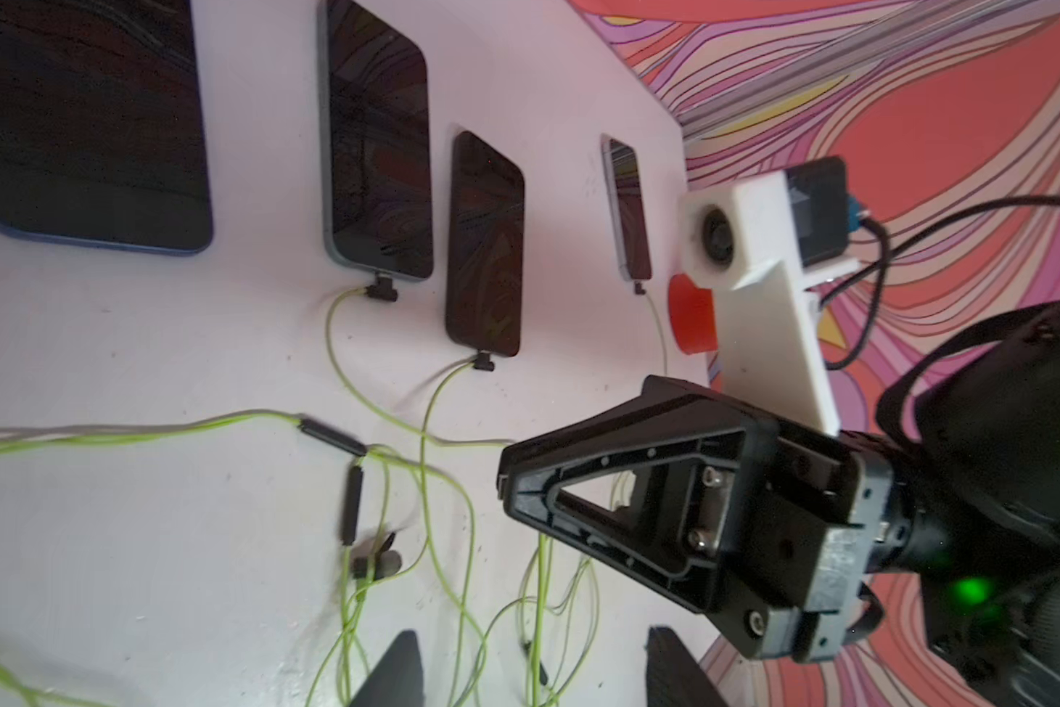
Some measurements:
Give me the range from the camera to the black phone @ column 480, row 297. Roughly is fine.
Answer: 346 millimeters
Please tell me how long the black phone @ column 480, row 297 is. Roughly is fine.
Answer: 150 millimeters
